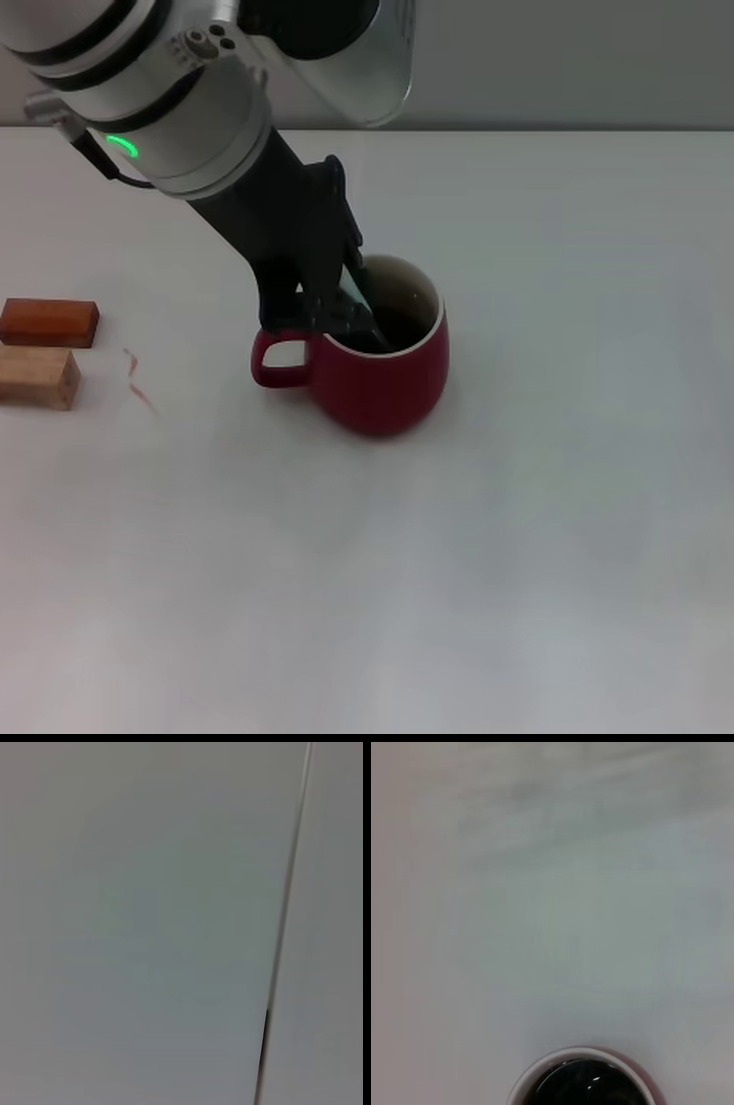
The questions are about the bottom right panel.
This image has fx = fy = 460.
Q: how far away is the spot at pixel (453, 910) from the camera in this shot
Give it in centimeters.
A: I'd say 38.9 cm.
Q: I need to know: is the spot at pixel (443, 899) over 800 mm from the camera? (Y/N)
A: N
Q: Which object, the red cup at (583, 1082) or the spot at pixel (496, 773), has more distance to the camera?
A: The spot at pixel (496, 773), I'd say.
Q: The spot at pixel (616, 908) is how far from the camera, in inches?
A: Its depth is about 14.2 in.
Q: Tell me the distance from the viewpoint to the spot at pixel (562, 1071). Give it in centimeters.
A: The camera is 28.6 cm from the spot at pixel (562, 1071).
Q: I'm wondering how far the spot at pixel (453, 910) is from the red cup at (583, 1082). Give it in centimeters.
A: Looks like 18.1 cm.
